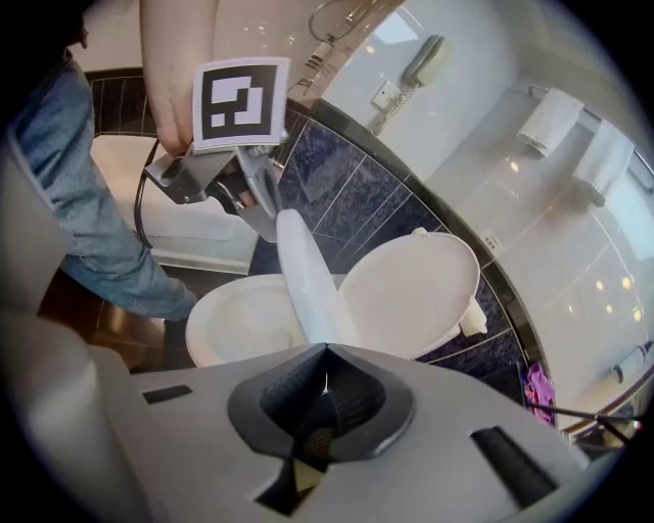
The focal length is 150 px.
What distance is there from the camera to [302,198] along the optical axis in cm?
56.5

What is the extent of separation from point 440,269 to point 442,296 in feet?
0.254

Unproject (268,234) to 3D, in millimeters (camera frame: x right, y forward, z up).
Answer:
(-74, 180, 39)

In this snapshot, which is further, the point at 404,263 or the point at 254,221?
the point at 404,263

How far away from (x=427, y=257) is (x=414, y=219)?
32.8cm

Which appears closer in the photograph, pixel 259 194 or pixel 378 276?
pixel 259 194

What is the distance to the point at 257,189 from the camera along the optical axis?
0.135 meters

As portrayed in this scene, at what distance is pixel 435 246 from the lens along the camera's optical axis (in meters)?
0.397

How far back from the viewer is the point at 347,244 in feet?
2.881

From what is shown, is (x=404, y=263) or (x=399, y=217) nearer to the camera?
(x=404, y=263)

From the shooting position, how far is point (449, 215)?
1.695 ft

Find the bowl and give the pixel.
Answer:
(239, 322)

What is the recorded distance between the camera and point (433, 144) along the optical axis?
45.5 cm

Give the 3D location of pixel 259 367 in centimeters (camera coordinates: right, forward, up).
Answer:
(-3.6, 6.9, -5.3)

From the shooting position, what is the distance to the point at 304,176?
0.492 meters

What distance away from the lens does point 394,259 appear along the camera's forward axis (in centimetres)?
47.7

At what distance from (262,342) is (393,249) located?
58.2 centimetres

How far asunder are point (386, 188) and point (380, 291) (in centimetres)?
44.9
